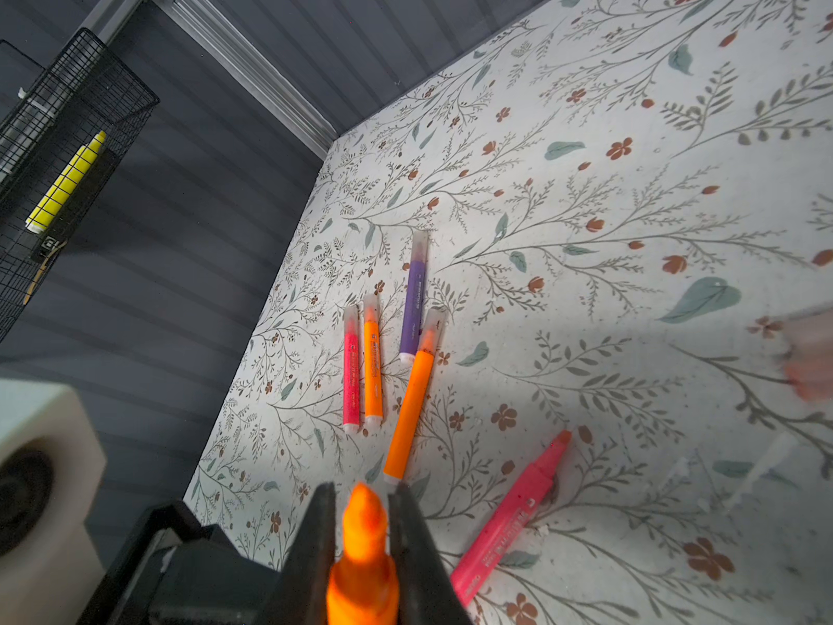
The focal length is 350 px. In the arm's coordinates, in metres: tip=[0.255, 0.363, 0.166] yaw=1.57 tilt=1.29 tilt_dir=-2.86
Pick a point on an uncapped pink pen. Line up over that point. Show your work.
Uncapped pink pen: pixel (514, 509)
Spot straight below the gripper: (575, 566)
Offset right in the picture ≈ -0.019 m
Offset up in the picture ≈ 0.024 m
Picture right, in the arm's axes = (cos(yaw), sin(yaw)) = (cos(1.57), sin(1.57)) = (0.001, 1.000)
Picture up, in the arm's axes = (-sin(yaw), cos(yaw)) = (-1.000, 0.001)
Move = offset right × picture right + offset up × picture up = -0.019 × (0.001, 1.000) + 0.024 × (-1.000, 0.001) = (-0.024, -0.019) m
New position = tip + move = (0.255, 0.363) + (-0.024, -0.019) = (0.231, 0.344) m
Length of the move = √((-0.024)² + (-0.019)²) = 0.031 m
Lined up to begin with (within 0.02 m)? 0.031 ≥ 0.02, so no
